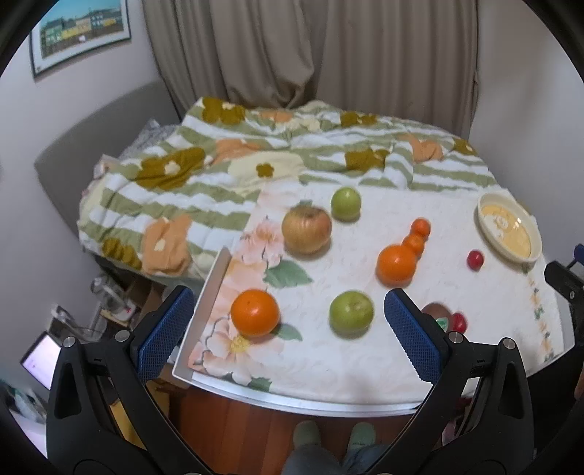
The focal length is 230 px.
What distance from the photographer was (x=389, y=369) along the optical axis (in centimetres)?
20.5

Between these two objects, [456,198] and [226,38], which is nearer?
[456,198]

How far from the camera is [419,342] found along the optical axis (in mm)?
71

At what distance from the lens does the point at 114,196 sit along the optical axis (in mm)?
671

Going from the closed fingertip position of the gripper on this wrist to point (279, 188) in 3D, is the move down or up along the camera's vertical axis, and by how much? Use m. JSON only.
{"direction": "up", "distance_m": 0.106}

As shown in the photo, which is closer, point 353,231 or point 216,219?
point 353,231

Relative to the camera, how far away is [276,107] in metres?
1.335

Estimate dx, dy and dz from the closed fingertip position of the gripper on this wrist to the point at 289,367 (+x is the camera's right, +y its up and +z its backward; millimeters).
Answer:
(-2, -132, -92)

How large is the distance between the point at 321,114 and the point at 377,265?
109.2 centimetres

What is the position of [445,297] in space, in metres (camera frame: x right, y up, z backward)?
(0.225, -0.108, -0.257)

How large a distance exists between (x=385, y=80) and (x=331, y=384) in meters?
1.540

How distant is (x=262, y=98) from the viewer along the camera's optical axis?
127.1 cm

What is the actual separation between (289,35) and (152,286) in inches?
57.45

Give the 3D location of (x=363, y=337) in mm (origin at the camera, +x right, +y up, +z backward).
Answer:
(90, -140, -240)

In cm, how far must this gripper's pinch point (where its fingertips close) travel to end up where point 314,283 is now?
18.1

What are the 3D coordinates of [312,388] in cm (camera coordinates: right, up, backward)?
(2.4, -18.4, -20.0)

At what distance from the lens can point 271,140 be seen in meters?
0.958

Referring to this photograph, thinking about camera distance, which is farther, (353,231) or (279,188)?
(279,188)

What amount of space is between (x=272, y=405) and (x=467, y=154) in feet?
4.242

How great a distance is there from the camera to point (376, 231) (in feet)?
1.176

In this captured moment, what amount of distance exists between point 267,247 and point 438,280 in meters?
0.274

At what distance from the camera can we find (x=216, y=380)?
209 mm

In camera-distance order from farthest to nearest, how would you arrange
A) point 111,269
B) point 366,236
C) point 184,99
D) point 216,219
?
1. point 184,99
2. point 111,269
3. point 216,219
4. point 366,236

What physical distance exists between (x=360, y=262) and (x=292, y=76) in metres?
1.223

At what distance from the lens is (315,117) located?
3.725ft

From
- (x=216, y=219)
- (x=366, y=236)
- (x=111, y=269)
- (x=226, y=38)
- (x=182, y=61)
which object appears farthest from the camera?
(x=182, y=61)

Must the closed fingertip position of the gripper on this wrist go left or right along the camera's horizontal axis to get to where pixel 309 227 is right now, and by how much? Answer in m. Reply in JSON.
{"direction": "right", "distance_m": 0.025}
